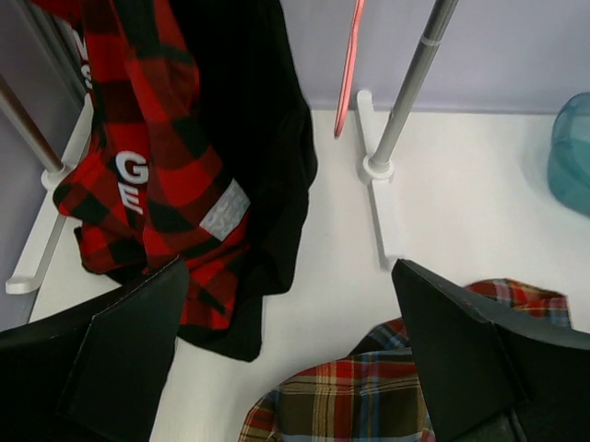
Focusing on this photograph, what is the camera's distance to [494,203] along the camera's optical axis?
0.609 meters

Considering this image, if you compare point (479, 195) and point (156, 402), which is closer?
point (156, 402)

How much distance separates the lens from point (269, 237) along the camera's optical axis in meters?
0.359

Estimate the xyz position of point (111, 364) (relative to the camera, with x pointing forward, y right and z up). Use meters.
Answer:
(0.087, -0.045, -0.034)

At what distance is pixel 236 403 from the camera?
1.408 feet

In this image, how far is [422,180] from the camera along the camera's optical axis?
623 mm

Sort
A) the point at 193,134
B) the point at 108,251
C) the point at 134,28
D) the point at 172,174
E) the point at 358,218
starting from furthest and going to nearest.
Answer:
the point at 358,218 > the point at 108,251 > the point at 172,174 > the point at 193,134 > the point at 134,28

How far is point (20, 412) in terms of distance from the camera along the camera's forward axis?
2.42 inches

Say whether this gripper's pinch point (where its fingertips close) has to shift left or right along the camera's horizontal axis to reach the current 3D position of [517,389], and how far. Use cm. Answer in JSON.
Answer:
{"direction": "right", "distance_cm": 4.5}

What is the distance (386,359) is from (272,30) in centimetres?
34.5

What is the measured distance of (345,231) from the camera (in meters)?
0.561

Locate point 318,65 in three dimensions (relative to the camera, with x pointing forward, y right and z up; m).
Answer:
(0.641, 0.039, 0.284)

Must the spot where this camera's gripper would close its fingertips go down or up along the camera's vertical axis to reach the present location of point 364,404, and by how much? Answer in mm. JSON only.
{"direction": "down", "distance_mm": 170}

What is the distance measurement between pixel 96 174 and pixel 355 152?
414 millimetres

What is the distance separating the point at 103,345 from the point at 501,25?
73.3 centimetres

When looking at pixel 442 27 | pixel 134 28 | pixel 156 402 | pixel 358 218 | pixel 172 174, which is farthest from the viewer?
pixel 358 218

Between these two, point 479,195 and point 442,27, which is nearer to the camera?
point 442,27

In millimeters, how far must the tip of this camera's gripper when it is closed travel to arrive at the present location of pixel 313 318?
358

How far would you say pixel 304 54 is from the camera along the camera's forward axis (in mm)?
622

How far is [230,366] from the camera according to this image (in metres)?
0.450

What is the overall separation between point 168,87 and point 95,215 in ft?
1.011

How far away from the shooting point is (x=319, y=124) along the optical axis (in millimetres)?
675

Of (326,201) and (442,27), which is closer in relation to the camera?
(442,27)

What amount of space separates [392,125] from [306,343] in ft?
1.063

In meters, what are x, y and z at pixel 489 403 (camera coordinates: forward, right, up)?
(0.079, 0.043, -0.040)

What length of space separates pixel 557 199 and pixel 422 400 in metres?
0.480

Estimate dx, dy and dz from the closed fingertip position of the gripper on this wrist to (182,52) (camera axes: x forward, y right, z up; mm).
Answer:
(46, -61, 114)
